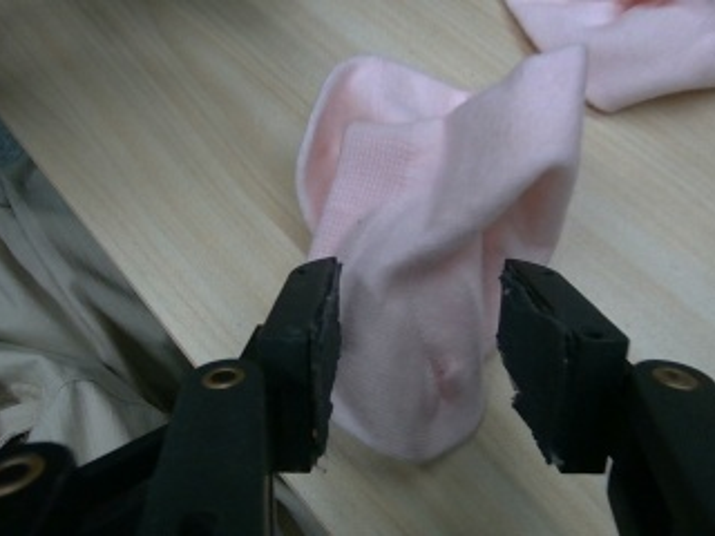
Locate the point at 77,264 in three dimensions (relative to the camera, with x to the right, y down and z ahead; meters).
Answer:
(-0.121, -0.001, 0.214)

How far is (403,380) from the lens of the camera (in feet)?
0.38

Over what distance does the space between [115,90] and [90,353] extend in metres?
0.11

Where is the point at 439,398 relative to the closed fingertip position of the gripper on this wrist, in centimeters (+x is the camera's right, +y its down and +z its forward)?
(0.7, 2.6, 0.9)

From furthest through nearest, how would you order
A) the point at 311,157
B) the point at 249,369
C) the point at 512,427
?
the point at 311,157, the point at 512,427, the point at 249,369

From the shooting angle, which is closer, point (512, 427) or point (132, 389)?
point (512, 427)

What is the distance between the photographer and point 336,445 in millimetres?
126

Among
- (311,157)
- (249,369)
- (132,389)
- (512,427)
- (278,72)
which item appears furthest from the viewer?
(132,389)

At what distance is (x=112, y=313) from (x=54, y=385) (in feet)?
0.18

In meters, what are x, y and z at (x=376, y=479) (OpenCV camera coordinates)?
(0.005, 0.053, 0.122)

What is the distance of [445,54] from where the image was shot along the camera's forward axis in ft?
0.54

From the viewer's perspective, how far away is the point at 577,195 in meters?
0.14

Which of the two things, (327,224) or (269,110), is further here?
(269,110)

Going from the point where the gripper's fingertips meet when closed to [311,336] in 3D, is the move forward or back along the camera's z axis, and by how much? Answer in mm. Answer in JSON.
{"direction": "back", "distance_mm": 41}

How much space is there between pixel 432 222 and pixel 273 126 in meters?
0.08

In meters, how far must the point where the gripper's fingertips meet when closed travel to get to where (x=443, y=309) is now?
0.008

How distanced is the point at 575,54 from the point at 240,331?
0.11 metres

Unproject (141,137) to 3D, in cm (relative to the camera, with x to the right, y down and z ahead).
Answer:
(-7.2, -4.4, 16.5)

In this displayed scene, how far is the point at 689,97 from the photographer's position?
0.15 metres

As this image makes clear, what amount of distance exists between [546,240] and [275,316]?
0.208 ft

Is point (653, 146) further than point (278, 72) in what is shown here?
No

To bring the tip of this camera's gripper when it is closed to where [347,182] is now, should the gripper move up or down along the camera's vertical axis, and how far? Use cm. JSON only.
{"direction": "up", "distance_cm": 2.9}

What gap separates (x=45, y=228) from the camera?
0.22 metres

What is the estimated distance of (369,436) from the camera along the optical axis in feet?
0.40

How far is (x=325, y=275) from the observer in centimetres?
9.0

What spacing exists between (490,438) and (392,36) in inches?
5.32

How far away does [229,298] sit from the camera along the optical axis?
0.14 metres
